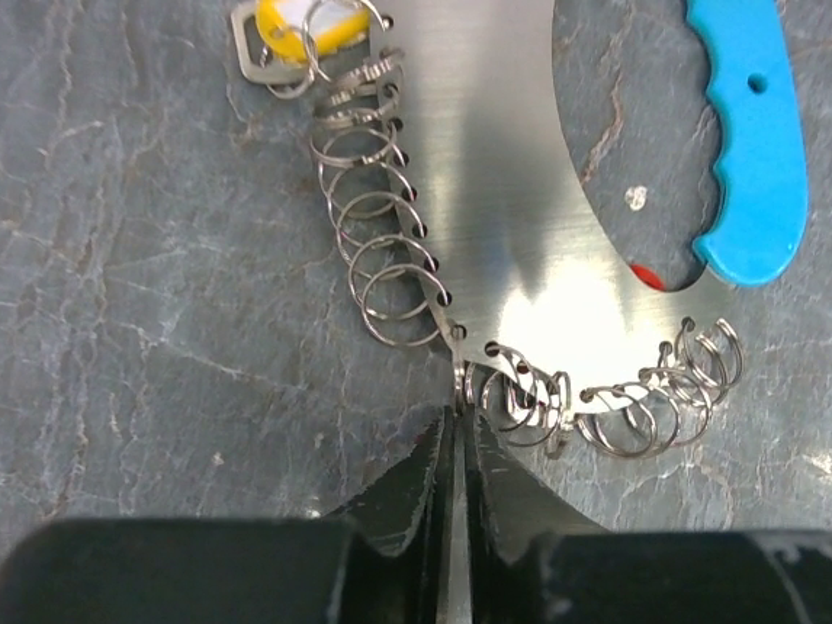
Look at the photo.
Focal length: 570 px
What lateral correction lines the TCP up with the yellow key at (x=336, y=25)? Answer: left 3.3 cm
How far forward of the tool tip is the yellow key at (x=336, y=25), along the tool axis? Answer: 8.5 cm
